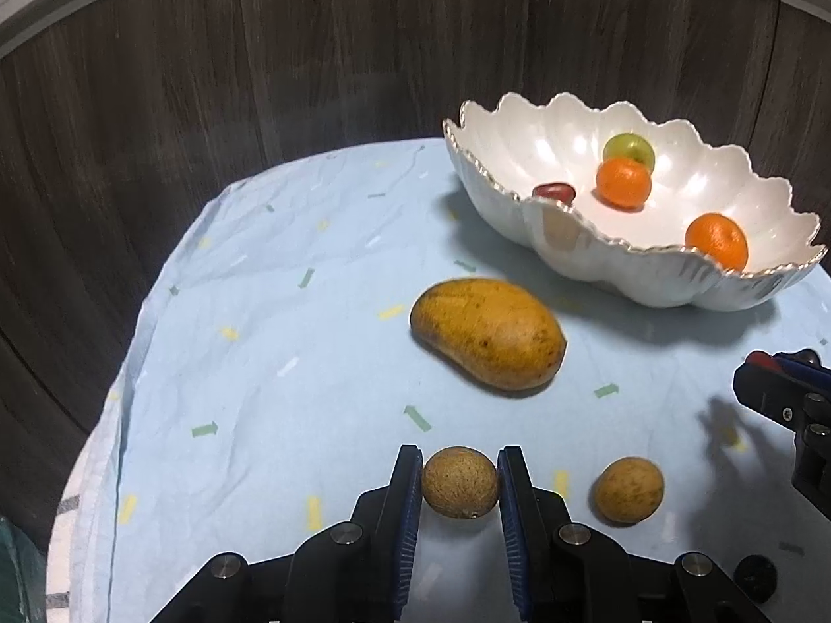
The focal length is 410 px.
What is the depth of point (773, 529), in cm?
12.7
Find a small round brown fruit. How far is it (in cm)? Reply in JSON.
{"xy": [459, 481], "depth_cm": 10.6}
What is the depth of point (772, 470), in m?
0.147
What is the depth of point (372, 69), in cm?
40.3
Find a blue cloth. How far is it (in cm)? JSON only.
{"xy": [267, 369], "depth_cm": 18.4}
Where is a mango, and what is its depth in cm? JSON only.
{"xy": [487, 331], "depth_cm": 16.6}
